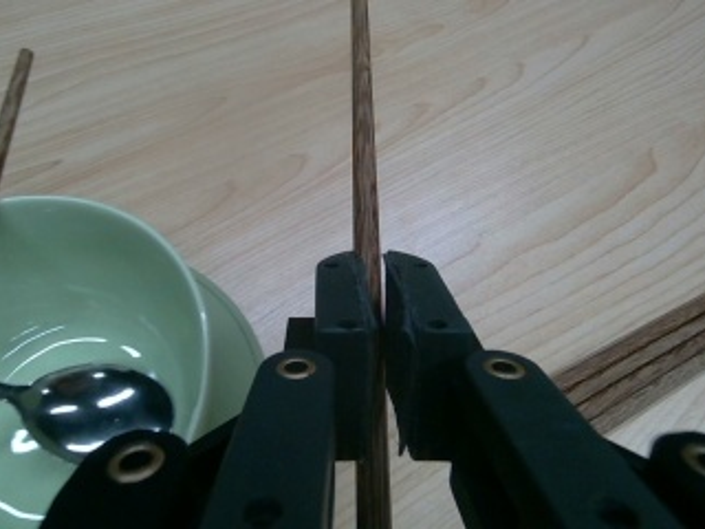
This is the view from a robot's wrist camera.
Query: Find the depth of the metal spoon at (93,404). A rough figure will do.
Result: The metal spoon at (93,404) sits about 0.16 m away.
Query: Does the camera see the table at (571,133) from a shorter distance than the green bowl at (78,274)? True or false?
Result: false
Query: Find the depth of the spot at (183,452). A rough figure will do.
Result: The camera is 0.06 m from the spot at (183,452).
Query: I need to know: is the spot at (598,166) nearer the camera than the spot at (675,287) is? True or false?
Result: false
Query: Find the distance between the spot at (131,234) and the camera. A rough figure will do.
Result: About 0.15 m from the camera.
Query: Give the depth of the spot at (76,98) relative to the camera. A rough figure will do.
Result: The depth is 0.27 m.
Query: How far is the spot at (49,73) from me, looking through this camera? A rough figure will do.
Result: It's 0.28 m away.
